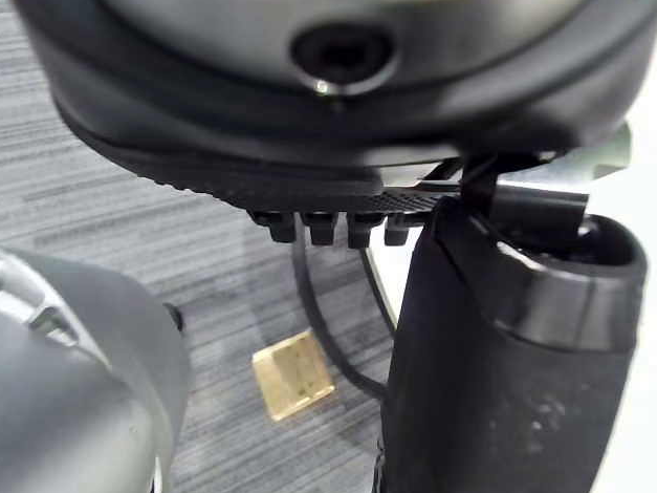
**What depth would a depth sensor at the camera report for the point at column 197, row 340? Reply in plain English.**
Maybe 55 centimetres.

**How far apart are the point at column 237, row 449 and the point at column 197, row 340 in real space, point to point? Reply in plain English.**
Estimated: 20 centimetres.

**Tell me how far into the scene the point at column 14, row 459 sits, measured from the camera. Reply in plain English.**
Approximately 10 centimetres.

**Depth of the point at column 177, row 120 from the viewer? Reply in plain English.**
It's about 5 centimetres away.

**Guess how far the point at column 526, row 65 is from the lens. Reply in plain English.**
Looks like 4 centimetres.

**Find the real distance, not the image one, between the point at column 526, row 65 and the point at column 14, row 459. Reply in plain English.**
I'd say 18 centimetres.

